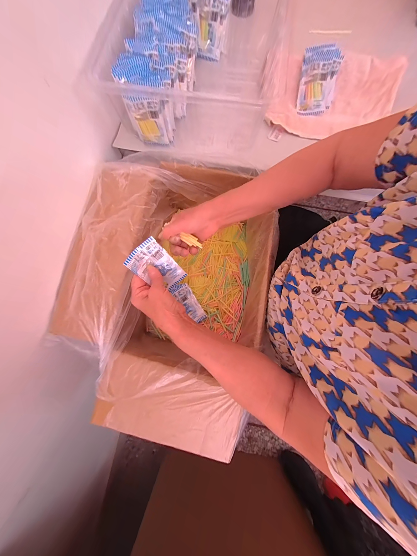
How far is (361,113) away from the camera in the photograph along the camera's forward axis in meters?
0.452

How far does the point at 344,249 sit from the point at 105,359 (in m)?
0.399

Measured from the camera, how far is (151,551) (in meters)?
0.369

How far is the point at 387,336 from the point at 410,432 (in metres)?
0.074

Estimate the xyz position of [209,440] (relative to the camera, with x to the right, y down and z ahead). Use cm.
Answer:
(0.1, 25.9, 29.2)

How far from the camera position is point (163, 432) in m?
0.298

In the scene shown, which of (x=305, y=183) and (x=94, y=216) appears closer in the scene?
(x=305, y=183)

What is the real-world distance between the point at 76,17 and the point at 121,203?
75.0 cm

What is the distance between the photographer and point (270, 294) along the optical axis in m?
0.327

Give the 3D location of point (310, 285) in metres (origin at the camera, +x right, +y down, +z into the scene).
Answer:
(0.158, 0.011, 0.284)

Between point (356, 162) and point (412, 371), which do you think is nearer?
point (412, 371)

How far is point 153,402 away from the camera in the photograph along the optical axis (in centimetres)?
29.8

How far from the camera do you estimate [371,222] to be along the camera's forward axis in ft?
0.692

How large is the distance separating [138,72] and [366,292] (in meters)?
0.535

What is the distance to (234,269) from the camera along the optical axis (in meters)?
0.516

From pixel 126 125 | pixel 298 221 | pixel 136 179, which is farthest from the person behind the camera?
pixel 298 221

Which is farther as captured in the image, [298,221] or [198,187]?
[298,221]

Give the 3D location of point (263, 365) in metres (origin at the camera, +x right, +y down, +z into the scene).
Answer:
(0.082, 0.131, 0.273)

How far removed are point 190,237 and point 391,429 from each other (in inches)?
13.81

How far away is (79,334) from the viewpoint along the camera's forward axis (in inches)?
12.88

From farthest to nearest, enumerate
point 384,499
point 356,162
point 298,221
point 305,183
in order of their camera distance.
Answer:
point 298,221 > point 305,183 > point 356,162 > point 384,499

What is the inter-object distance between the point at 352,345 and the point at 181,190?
0.410 metres

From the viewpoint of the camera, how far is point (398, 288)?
172mm
